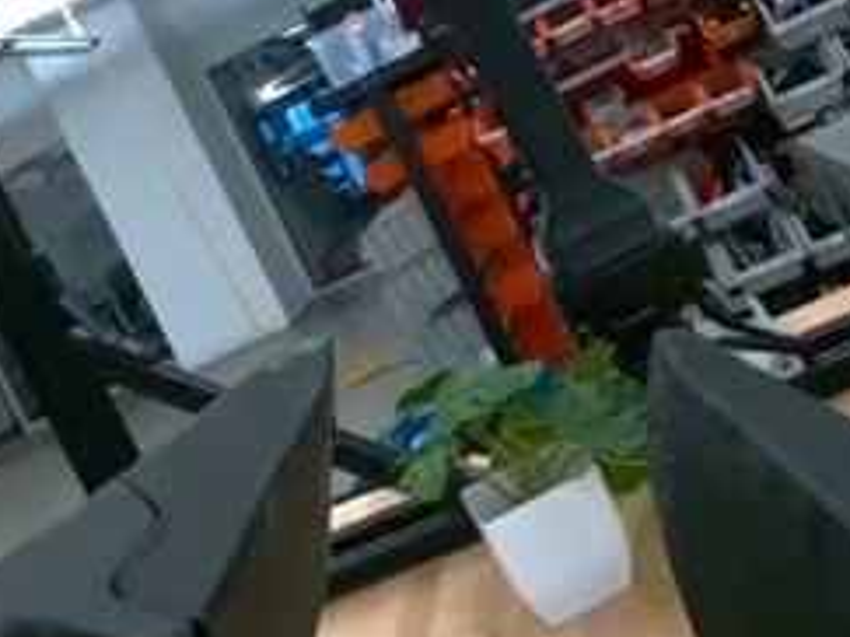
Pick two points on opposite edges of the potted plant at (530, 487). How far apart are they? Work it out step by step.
Real size ~ 13.3 cm
Edge pixels: (510, 370), (554, 625)
Size in pixels = sqrt((554 - 510)**2 + (625 - 370)**2) = 259 px
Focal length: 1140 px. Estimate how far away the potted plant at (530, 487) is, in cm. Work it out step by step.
Distance = focal length * real size / size in pixels = 1140 * 13.3 / 259 = 58.5 cm
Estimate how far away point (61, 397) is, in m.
0.751
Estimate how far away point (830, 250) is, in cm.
222.0
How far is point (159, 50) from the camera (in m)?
5.319
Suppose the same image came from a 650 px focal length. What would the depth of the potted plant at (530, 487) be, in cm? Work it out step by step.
Distance = focal length * real size / size in pixels = 650 * 13.3 / 259 = 33.4 cm
